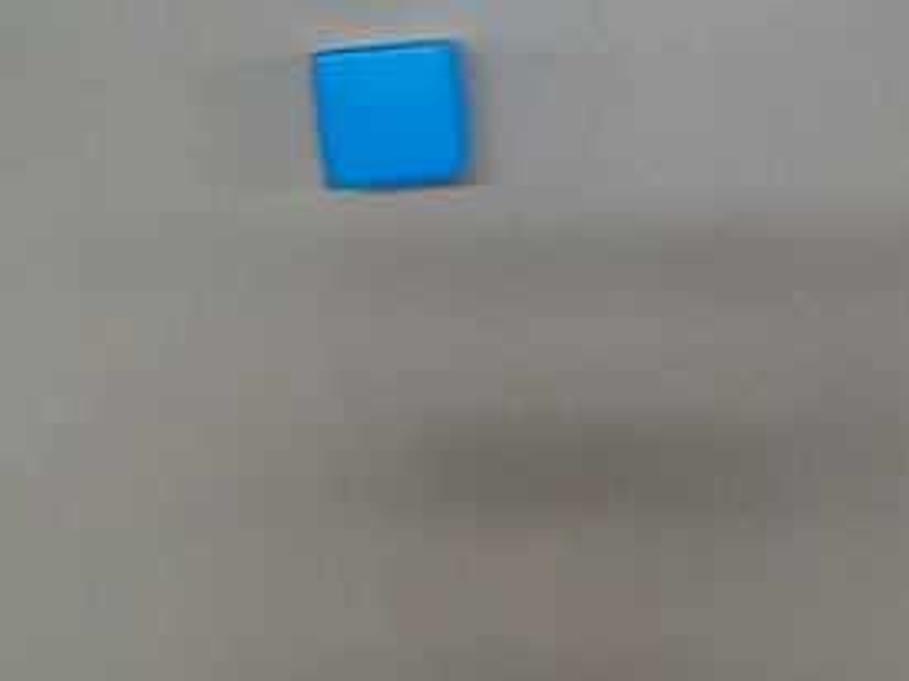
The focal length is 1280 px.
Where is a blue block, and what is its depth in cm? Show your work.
Location: (391, 104)
Endpoints: (318, 122), (463, 111)
Size in the image = sqrt((463 - 318)**2 + (122 - 111)**2) = 145 px
Physical size ~ 5.3 cm
Distance = focal length * physical size / size in the image = 1280 * 5.3 / 145 = 46.8 cm
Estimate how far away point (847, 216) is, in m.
0.51
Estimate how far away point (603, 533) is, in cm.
55.0
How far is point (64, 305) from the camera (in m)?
0.53
